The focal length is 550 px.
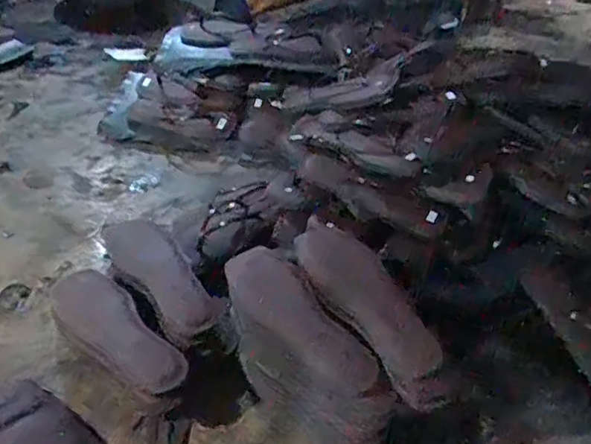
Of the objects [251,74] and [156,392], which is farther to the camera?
[251,74]

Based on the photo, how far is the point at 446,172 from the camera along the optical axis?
2.767 ft

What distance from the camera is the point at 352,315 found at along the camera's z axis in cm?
74.2

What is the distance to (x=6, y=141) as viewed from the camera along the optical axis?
1153 millimetres

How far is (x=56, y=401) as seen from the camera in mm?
668

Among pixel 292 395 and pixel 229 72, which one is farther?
pixel 229 72

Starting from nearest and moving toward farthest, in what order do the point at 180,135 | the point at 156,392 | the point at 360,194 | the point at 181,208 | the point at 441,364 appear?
the point at 156,392
the point at 441,364
the point at 360,194
the point at 181,208
the point at 180,135

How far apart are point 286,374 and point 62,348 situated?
0.305 meters

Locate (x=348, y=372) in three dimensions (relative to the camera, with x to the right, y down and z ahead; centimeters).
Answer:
(7.0, 19.6, 71.9)

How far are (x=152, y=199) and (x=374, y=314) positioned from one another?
0.507 metres

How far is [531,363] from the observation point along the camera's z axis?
0.730 metres

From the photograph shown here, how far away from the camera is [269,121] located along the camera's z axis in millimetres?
1189

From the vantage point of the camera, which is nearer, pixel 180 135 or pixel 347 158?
pixel 347 158

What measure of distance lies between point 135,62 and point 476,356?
47.55 inches

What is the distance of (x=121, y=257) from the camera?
81.0cm

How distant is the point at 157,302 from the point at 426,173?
44.7 cm

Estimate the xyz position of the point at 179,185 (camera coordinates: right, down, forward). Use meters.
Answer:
(-0.226, -0.070, 1.072)

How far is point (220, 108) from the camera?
3.877ft

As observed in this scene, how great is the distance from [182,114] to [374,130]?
460 millimetres

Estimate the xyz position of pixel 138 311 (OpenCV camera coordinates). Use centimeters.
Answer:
(-21.3, 12.1, 74.2)

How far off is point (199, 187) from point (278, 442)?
1.813 feet

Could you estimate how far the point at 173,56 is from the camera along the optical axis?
51.25 inches

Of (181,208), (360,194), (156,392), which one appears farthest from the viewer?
(181,208)
